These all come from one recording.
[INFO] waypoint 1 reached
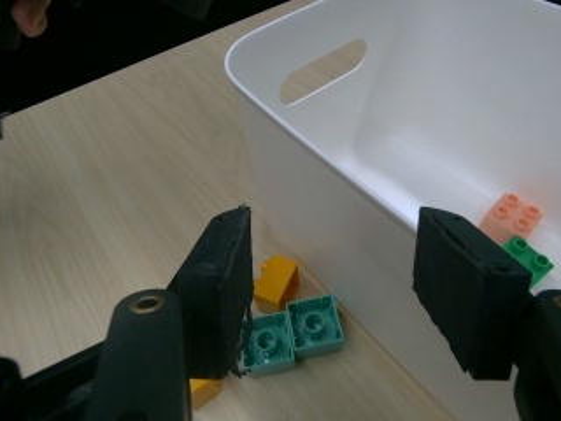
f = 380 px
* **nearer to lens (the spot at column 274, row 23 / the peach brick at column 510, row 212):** The spot at column 274, row 23
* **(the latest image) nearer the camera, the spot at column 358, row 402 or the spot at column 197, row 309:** The spot at column 197, row 309
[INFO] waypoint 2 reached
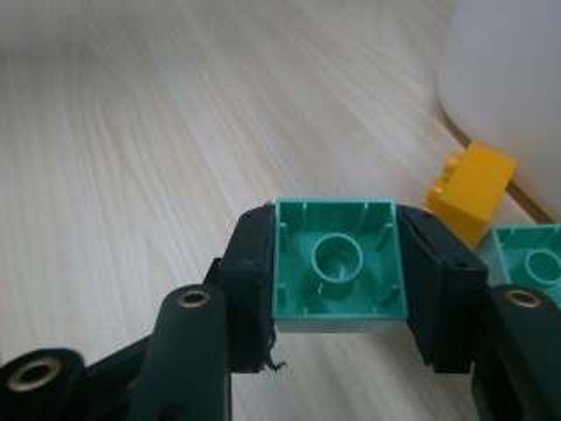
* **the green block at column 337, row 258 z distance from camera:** 99 mm
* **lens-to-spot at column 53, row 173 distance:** 201 mm
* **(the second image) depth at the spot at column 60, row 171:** 201 mm
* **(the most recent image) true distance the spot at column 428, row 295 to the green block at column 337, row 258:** 28 mm
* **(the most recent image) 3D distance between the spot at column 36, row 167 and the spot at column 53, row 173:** 11 mm
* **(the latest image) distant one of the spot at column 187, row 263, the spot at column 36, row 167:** The spot at column 36, row 167
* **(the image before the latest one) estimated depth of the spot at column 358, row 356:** 246 mm
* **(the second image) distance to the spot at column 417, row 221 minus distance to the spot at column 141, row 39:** -162 mm
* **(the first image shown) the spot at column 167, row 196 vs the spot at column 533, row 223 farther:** The spot at column 167, row 196
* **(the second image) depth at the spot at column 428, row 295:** 76 mm
